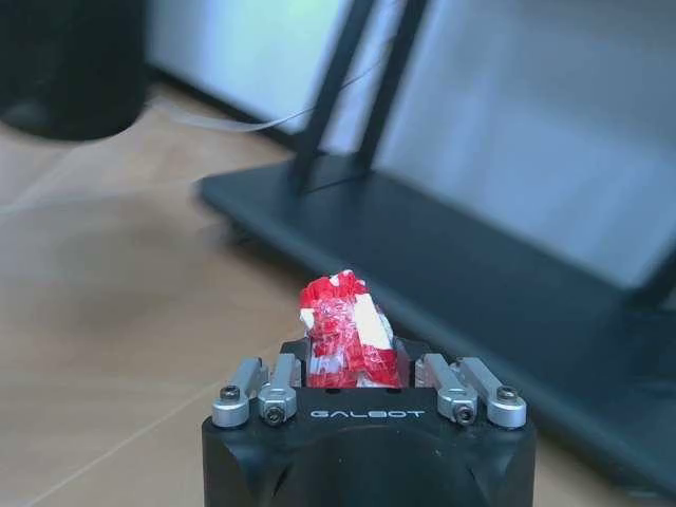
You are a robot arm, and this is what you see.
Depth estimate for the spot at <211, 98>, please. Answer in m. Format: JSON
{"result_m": 1.16}
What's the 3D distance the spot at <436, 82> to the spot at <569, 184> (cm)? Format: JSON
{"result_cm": 31}
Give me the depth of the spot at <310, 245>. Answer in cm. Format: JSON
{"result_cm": 55}
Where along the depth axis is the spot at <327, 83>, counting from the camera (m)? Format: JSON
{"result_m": 0.60}
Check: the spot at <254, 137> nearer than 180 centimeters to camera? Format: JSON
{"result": true}
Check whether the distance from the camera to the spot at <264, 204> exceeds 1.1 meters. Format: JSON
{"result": false}
